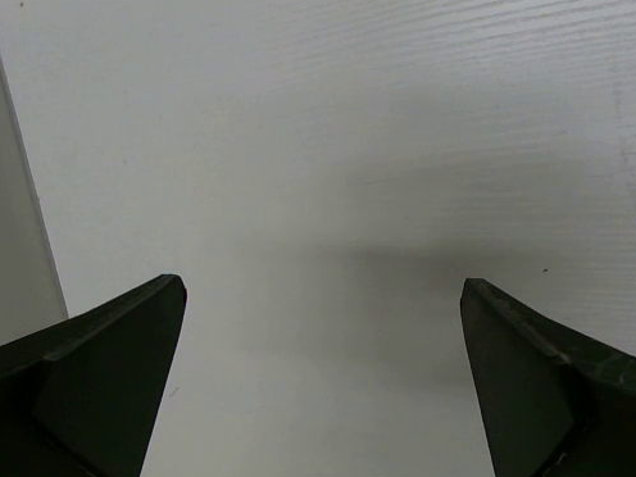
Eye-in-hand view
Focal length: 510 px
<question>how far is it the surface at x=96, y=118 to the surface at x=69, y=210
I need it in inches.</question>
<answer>2.9 inches.</answer>
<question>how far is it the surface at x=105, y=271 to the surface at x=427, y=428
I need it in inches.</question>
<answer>9.5 inches.</answer>
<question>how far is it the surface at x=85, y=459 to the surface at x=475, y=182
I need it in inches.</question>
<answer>7.9 inches.</answer>
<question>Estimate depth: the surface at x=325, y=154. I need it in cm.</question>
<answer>26.9 centimeters.</answer>
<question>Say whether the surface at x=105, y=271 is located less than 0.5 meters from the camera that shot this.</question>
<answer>Yes.</answer>
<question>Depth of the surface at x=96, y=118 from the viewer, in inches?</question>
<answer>12.8 inches.</answer>
